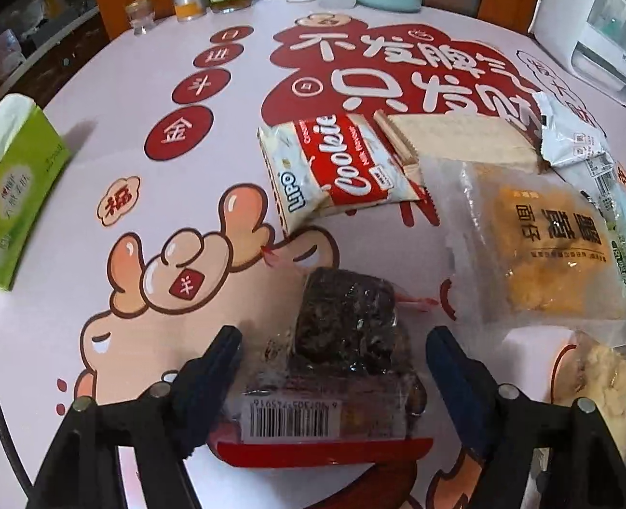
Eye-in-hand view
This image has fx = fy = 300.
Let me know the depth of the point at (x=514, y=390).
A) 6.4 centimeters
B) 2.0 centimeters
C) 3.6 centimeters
A
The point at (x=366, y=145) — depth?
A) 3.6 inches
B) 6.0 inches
B
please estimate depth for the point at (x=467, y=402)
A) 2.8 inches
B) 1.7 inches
A
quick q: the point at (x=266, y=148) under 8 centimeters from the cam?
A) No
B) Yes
A
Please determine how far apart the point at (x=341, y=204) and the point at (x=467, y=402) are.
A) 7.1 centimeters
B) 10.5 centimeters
B
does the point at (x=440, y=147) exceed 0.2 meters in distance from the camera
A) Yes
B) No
B
